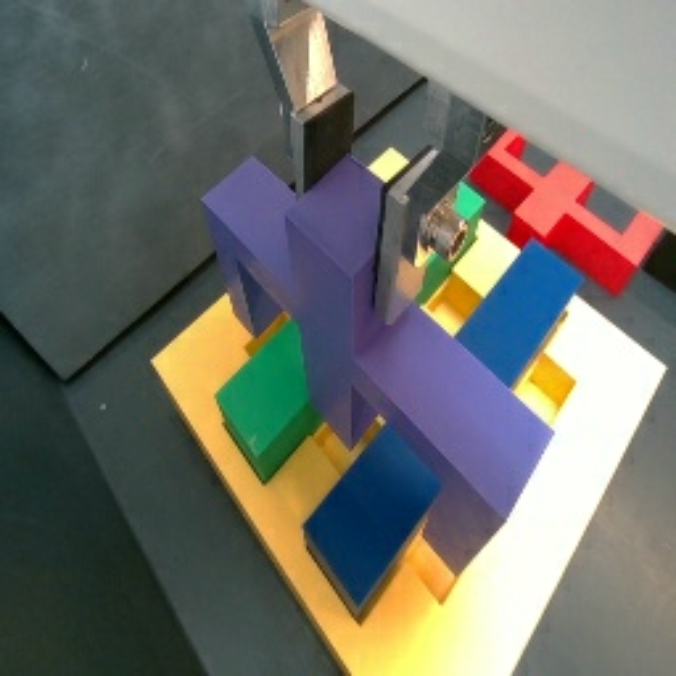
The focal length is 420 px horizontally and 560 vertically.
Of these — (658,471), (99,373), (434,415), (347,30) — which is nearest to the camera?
(434,415)

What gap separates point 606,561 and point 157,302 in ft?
1.178

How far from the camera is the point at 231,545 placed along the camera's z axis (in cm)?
26.5

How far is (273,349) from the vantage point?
230mm

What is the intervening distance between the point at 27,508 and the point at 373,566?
0.557 feet

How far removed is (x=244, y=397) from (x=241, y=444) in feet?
0.074

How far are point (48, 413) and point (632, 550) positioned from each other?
0.389 metres

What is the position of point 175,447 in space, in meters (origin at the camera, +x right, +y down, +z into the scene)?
(-0.111, 0.057, 0.295)

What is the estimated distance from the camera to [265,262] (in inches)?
7.18

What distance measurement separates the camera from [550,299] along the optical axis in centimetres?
24.5

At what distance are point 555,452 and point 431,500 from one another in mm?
91

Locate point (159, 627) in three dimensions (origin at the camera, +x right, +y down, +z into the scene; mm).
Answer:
(-95, 120, 229)

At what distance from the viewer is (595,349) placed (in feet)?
0.857

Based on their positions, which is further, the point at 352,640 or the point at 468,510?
the point at 352,640

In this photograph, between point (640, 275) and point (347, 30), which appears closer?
point (640, 275)

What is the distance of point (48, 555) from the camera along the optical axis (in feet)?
0.633

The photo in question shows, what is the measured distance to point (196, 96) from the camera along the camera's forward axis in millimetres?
348

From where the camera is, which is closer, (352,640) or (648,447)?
(352,640)

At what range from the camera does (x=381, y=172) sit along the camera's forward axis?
13.25 inches

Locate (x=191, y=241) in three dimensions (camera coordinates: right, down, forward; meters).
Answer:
(-0.119, -0.064, 0.355)

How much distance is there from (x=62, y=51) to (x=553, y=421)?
15.54 inches

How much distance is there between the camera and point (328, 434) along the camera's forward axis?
26.8cm

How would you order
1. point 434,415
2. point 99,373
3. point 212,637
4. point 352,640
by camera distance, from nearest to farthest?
1. point 434,415
2. point 352,640
3. point 212,637
4. point 99,373
